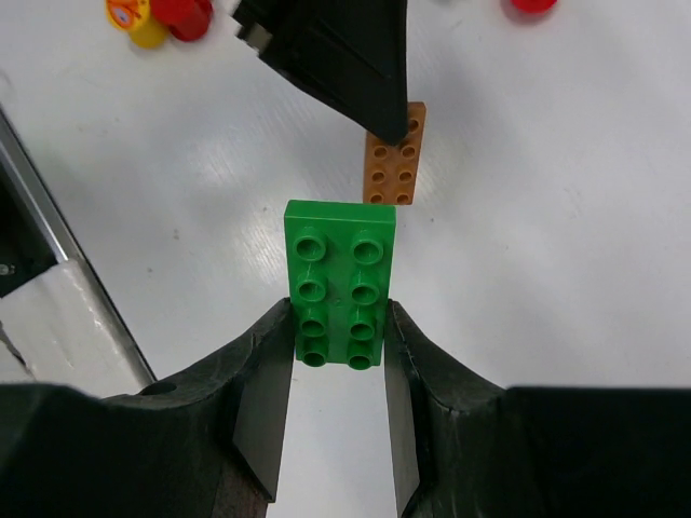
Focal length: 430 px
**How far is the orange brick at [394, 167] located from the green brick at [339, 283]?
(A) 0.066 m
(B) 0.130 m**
(B) 0.130 m

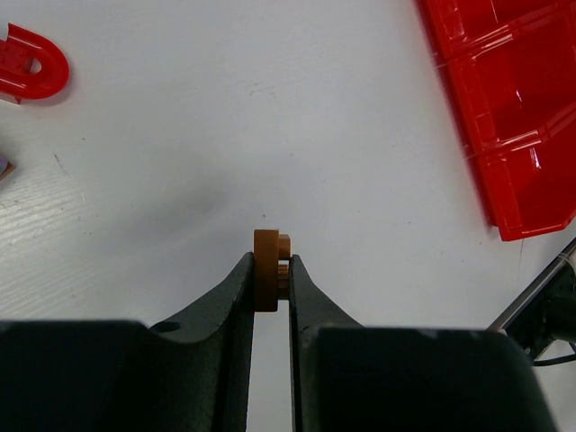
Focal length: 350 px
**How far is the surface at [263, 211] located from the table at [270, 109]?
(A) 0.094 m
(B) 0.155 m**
(A) 0.094 m

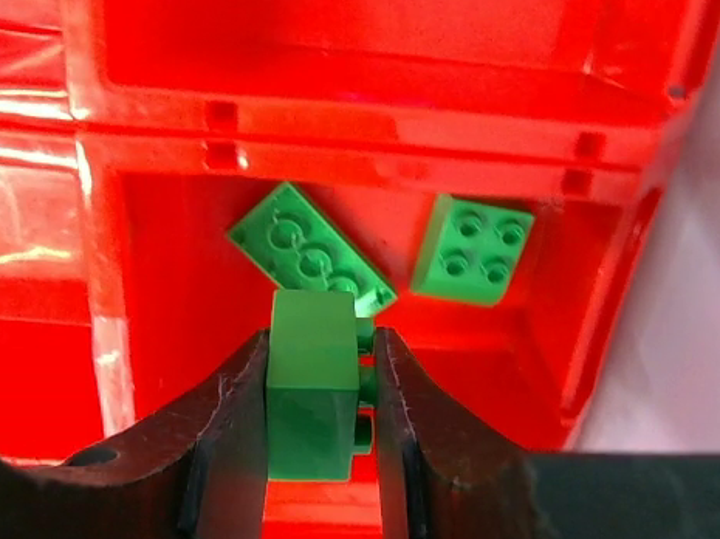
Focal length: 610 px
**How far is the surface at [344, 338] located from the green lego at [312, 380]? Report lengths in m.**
0.013 m

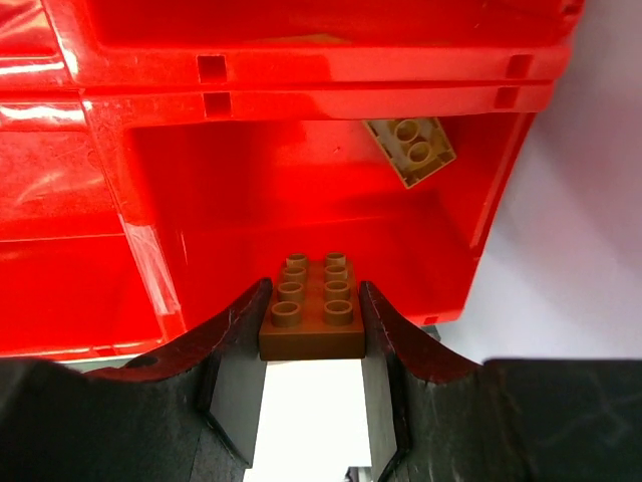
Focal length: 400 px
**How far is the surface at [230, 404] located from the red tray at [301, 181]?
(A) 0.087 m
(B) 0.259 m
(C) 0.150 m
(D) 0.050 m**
(C) 0.150 m

